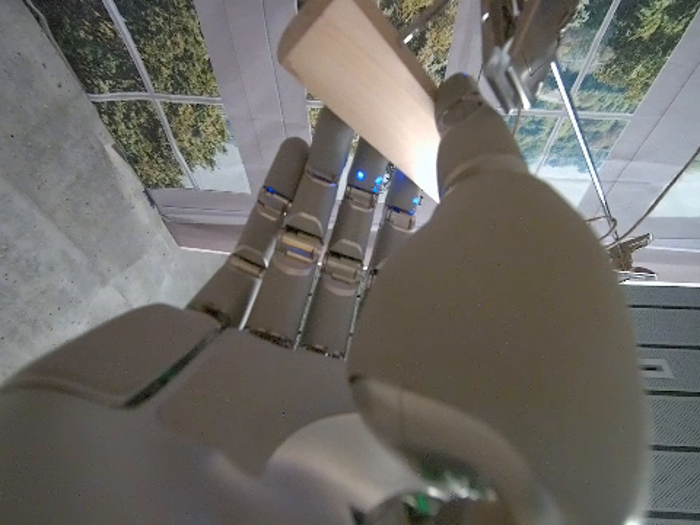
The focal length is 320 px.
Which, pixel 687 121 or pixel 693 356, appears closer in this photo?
pixel 687 121

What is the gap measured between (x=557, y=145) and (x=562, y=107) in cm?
6.8

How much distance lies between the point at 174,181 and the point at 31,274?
29.8 cm

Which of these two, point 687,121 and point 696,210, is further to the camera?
point 696,210

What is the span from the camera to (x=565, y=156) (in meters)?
0.61

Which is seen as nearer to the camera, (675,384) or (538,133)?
(538,133)

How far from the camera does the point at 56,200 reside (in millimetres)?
646

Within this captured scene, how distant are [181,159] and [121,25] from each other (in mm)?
225

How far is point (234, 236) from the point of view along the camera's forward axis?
2.889ft

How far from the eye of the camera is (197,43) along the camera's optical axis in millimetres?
541

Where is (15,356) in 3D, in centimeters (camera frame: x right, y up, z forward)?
(-57.7, -15.1, 57.7)

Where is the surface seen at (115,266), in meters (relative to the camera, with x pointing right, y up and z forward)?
(-0.557, -0.009, 0.795)

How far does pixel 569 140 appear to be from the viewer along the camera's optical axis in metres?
0.59

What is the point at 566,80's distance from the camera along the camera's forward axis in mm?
524

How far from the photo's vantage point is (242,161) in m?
0.70

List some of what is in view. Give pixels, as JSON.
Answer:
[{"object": "stick", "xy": [359, 72]}]

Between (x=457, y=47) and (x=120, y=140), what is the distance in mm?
661

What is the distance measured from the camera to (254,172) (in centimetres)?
71.6
